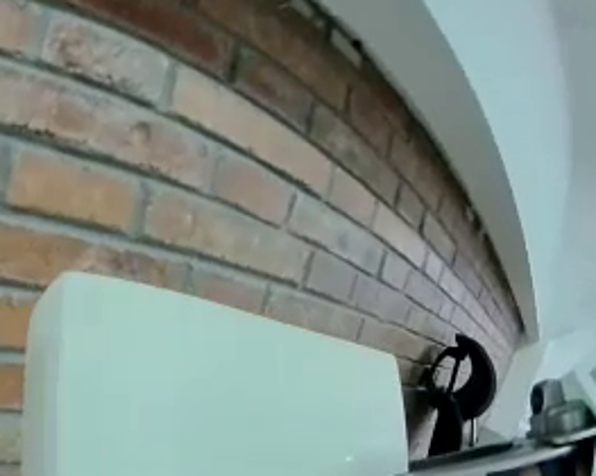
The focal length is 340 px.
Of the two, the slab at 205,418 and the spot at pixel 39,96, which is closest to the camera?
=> slab at 205,418
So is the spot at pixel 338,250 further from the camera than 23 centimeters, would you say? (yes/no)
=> yes
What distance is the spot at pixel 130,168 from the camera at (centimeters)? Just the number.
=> 28.1
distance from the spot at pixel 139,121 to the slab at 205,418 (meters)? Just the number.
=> 0.273
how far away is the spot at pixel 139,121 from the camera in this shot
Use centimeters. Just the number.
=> 28.6
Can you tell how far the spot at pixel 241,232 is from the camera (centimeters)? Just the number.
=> 38.1
